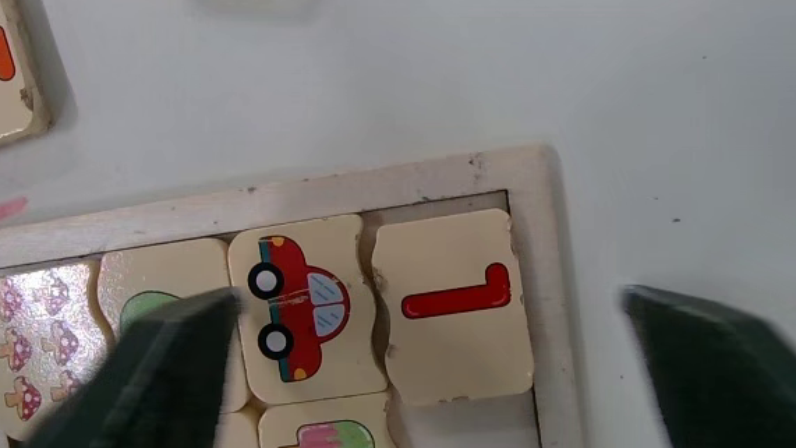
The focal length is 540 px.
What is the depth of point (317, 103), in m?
0.106
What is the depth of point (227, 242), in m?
0.108
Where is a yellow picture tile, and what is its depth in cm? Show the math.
Position in the image: (445, 272)
Endpoints: (438, 218), (464, 398)
Size in the image = sqrt((464 - 438)^2 + (398 - 218)^2) = 182 px
Actual size: about 3.5 cm
Distance from the camera = focal length * actual size / size in the image = 540 * 3.5 / 182 = 10.4 cm
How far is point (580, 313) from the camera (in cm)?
10.5
